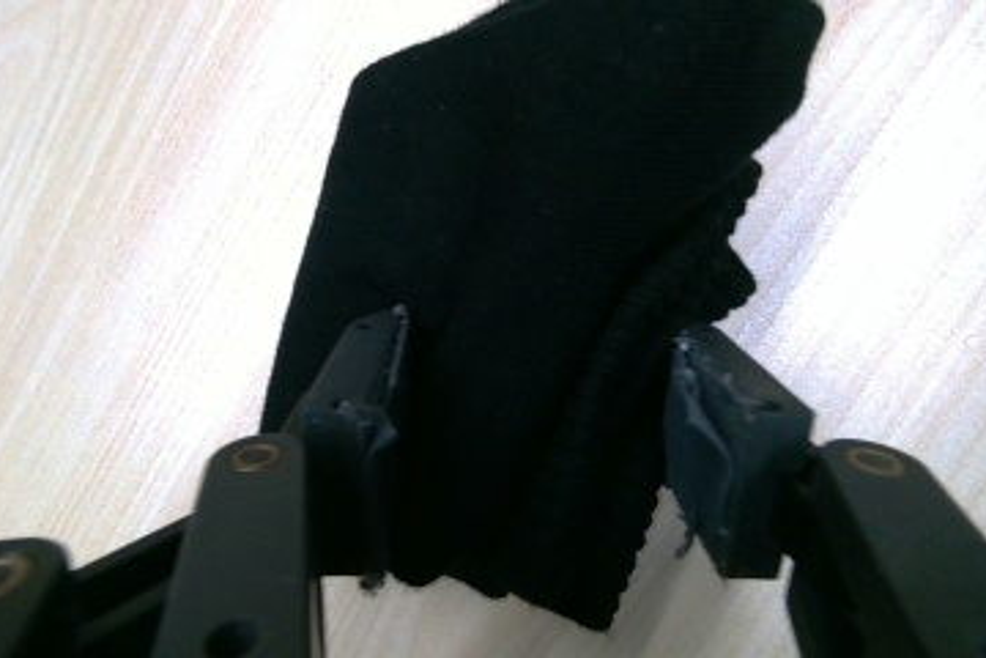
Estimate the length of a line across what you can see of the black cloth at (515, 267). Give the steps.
Actual span ≈ 7.3 cm
Edges: (318, 216), (713, 320)
Span in pixels = √((713 - 318)² + (320 - 216)²) = 408 px
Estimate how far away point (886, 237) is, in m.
0.111
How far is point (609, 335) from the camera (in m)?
0.092
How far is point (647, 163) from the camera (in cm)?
8.8
